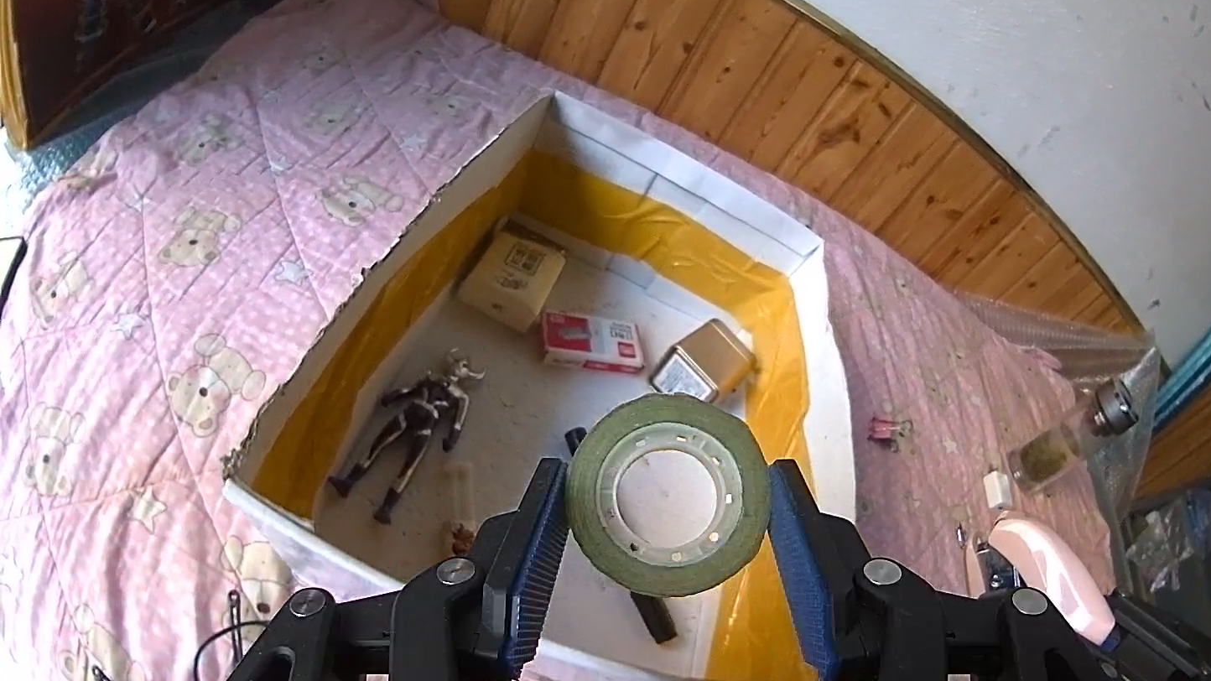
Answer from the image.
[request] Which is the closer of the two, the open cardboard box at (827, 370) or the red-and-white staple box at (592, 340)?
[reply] the open cardboard box
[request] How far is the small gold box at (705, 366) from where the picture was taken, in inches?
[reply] ~13.2 inches
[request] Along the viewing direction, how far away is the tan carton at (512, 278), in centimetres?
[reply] ~32.8 centimetres
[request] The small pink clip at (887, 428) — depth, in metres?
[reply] ~0.454 metres
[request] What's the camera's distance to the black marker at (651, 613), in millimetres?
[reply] ~252 millimetres
